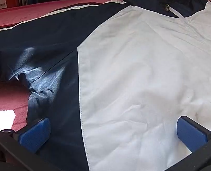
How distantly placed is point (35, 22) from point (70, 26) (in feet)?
0.23

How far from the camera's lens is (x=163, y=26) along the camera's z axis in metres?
0.29

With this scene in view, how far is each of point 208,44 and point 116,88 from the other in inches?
6.66

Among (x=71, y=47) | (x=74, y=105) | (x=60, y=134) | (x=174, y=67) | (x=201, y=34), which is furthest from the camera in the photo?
(x=201, y=34)

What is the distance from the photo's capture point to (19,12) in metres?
0.40

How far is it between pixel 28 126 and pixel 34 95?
0.165 feet

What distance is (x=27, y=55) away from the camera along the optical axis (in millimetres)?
191

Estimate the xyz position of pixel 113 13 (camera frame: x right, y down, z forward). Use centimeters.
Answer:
(1.3, -12.4, 32.2)

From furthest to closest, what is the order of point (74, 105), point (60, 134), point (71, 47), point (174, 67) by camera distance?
1. point (71, 47)
2. point (174, 67)
3. point (74, 105)
4. point (60, 134)

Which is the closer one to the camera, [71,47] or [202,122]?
[202,122]

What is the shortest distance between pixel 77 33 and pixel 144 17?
12.4 cm

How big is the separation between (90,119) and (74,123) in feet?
0.04

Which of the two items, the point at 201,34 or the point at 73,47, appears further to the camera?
the point at 201,34

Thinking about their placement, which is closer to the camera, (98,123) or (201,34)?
(98,123)

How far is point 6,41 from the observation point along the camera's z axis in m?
0.27

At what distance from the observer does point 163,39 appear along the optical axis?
0.25m

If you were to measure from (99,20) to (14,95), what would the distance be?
185 mm

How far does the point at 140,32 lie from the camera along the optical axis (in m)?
0.27

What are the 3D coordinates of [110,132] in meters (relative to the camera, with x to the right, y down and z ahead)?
(0.003, 0.033, 0.135)

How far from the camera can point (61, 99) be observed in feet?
0.53

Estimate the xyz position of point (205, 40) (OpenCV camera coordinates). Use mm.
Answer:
(149, -66, 257)

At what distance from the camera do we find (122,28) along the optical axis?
27.9cm

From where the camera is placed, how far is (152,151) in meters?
0.12
